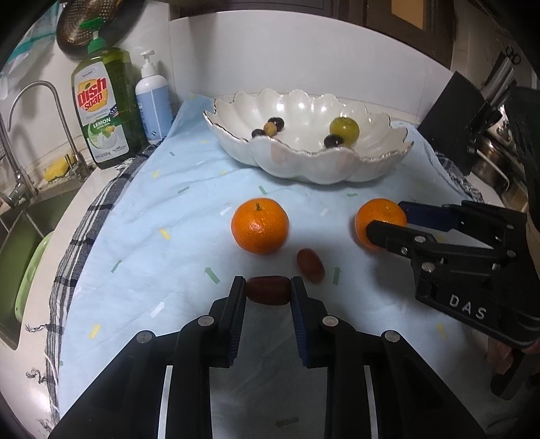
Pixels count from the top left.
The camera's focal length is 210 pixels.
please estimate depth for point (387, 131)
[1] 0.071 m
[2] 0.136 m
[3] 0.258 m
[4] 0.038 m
3
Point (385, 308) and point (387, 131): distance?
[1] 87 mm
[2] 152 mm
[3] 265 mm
3
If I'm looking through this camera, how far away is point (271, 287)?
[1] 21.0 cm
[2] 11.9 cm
2
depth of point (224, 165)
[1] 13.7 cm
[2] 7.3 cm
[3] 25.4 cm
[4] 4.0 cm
3
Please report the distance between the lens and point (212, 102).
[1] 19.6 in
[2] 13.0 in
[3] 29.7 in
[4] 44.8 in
2
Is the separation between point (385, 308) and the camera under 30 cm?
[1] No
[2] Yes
2
